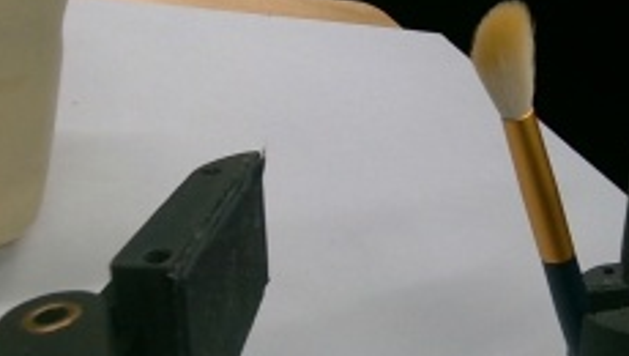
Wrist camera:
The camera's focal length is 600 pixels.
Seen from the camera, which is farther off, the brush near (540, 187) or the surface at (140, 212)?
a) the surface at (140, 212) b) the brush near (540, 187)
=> a) the surface at (140, 212)
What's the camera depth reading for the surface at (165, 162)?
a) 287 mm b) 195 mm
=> a) 287 mm
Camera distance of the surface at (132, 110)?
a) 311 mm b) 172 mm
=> a) 311 mm
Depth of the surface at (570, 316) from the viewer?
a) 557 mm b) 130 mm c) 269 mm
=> b) 130 mm
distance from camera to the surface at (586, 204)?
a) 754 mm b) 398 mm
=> b) 398 mm
